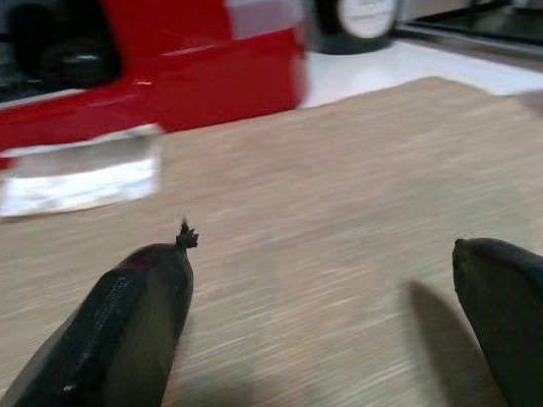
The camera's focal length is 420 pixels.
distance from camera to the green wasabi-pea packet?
There isn't a green wasabi-pea packet in this view.
